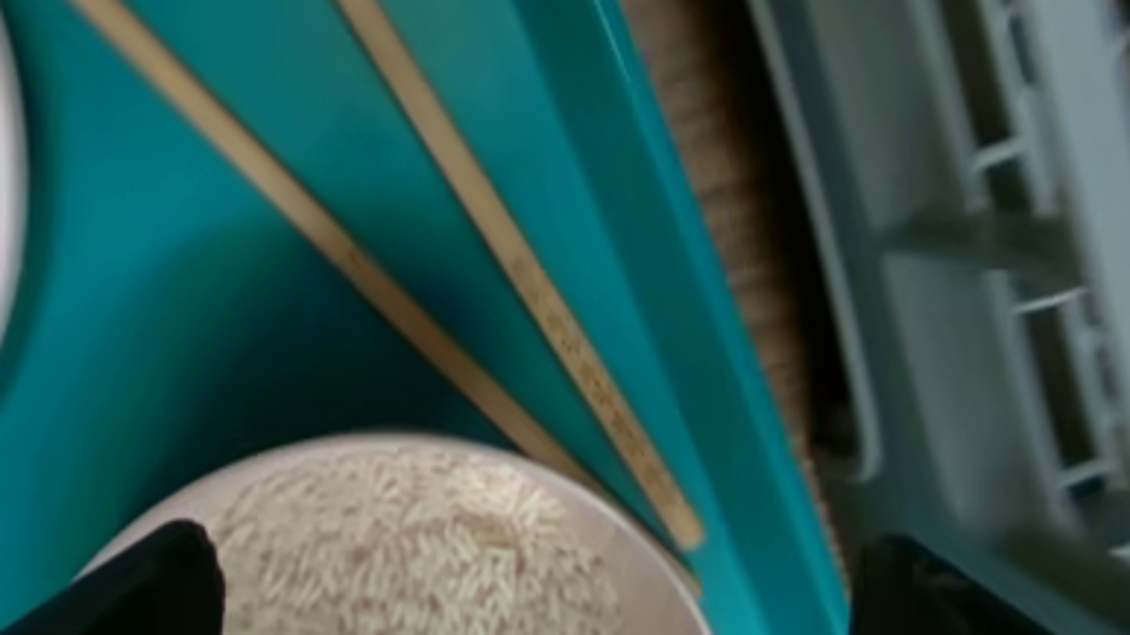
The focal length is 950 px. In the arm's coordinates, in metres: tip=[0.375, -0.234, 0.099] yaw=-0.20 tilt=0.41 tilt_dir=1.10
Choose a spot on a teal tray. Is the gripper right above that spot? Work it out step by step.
Teal tray: at (203, 349)
Where the gripper would land: (481, 371)
Gap right in the picture ~ -0.056 m
Gap up in the picture ~ 0.005 m
Picture right, in the arm's axes = (cos(yaw), sin(yaw)) = (cos(-0.20), sin(-0.20)) = (0.980, -0.199)
Picture up, in the arm's axes = (-sin(yaw), cos(yaw)) = (0.199, 0.980)
Move = gap right * picture right + gap up * picture up = -0.056 * (0.980, -0.199) + 0.005 * (0.199, 0.980) = (-0.054, 0.016) m
New position = tip + move = (0.375, -0.234) + (-0.054, 0.016) = (0.321, -0.218) m
Distance to move = sqrt((-0.054)**2 + 0.016**2) = 0.056 m
Lined up (within 0.02 m)? 0.056 >= 0.02, so no
